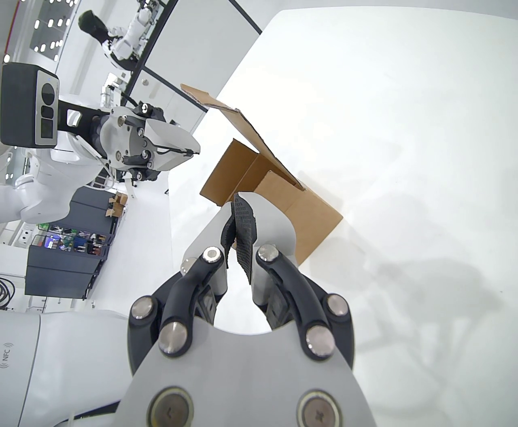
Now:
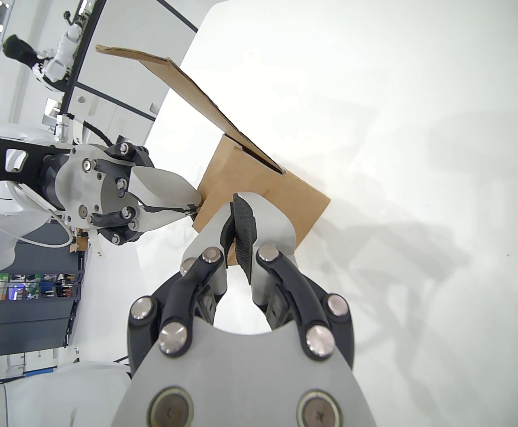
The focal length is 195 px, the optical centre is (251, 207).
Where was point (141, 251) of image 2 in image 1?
[174, 227]
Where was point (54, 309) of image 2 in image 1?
[82, 263]
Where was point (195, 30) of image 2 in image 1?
[259, 32]
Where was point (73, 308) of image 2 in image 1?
[98, 266]
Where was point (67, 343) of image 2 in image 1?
[86, 296]
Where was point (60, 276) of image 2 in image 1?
[93, 236]
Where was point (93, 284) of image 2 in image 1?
[120, 248]
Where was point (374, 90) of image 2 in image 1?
[417, 123]
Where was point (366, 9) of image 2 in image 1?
[425, 44]
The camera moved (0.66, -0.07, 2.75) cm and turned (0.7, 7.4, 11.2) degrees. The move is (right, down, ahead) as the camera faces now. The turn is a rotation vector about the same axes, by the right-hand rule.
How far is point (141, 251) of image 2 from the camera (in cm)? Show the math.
Match in image 1: (174, 227)
Lens distortion: small
Corrected for the turn = (174, 227) rotated by (-0.7, -7.4, -11.2) degrees = (149, 249)
Shift in x = 149 − 141 = 8 px, too small to triangulate
Estimated depth ≈ 45.4 cm
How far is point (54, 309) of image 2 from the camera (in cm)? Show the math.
Match in image 1: (82, 263)
Lens distortion: too large to triangulate
Estimated depth ≈ 339.8 cm
